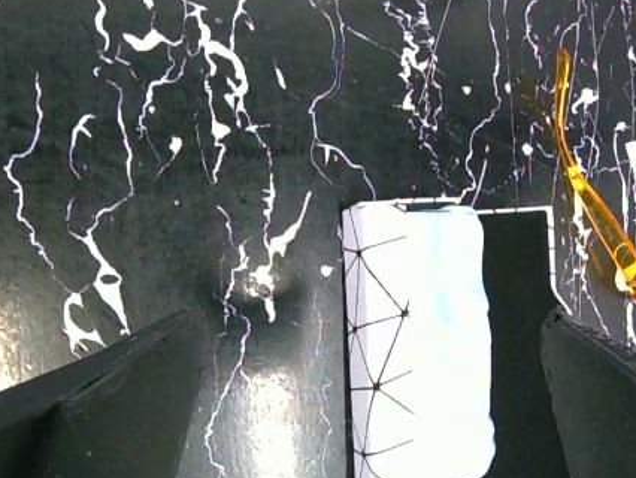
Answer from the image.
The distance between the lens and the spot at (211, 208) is 27.3 cm.
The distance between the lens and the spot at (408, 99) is 30.3 cm.
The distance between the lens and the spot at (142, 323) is 26.3 cm.
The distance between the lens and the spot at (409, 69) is 30.4 cm.
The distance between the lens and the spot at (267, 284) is 27.8 cm.
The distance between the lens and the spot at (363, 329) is 26.8 cm.
